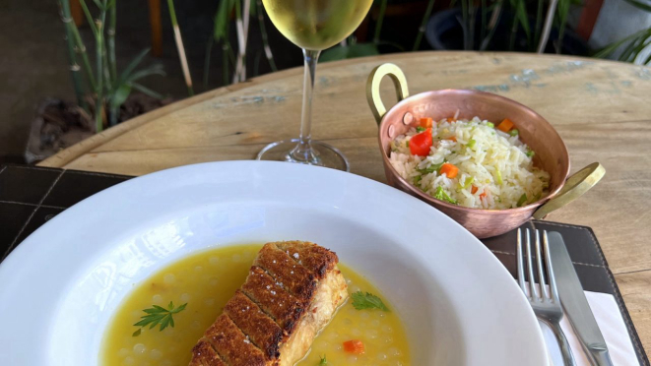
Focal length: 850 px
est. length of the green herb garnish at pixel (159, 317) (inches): 1.5
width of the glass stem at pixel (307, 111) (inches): 0.3
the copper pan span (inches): 6.8
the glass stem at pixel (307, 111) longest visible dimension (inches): 3.3
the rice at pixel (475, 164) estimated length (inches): 4.4
